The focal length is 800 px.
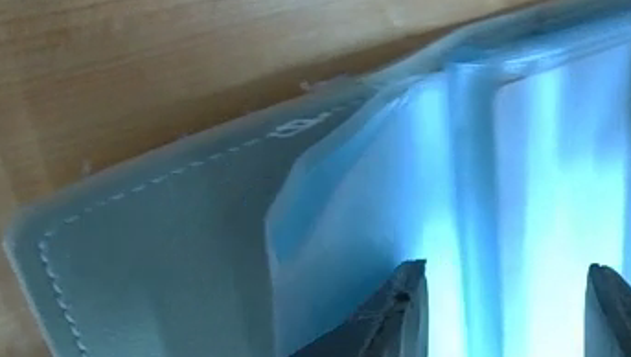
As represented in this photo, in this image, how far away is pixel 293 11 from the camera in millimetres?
136

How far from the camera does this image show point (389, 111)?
14.2cm

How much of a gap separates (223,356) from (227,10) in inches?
2.35

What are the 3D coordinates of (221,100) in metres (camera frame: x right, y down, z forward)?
(-0.014, -0.013, 0.138)

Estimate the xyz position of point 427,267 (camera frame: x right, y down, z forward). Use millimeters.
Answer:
(22, 17, 154)

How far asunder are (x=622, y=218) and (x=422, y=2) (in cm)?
7.2

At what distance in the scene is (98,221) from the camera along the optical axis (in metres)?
0.127

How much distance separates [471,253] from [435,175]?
0.070ft

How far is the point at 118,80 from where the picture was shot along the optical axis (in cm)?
13.0

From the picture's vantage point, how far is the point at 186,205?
133mm

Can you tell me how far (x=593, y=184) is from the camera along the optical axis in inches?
6.53

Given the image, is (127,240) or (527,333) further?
(527,333)

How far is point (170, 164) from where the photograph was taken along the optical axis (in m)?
0.131

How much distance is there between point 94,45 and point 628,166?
0.110 m

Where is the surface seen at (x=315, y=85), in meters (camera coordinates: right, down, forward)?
(0.001, -0.016, 0.143)

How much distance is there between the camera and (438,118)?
0.490ft

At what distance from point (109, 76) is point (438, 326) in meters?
0.083

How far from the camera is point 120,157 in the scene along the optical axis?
13.5 centimetres

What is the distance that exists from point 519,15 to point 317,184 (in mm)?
54

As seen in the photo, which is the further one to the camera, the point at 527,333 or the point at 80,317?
the point at 527,333
